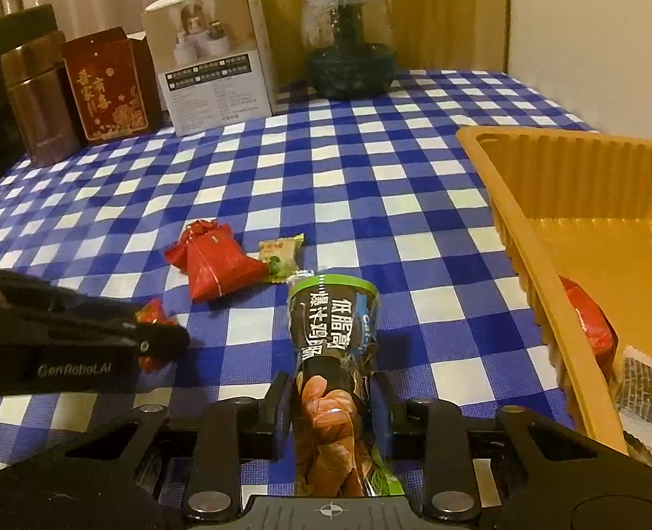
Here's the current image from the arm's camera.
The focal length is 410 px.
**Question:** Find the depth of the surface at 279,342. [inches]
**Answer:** 9.0 in.

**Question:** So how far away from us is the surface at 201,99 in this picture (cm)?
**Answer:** 48.8 cm.

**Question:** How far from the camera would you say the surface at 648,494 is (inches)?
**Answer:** 1.8 in.

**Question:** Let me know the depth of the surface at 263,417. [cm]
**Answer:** 9.4 cm.

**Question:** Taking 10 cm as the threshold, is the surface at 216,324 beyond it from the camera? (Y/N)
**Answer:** Y.

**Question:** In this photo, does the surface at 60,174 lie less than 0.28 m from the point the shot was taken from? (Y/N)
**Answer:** N.

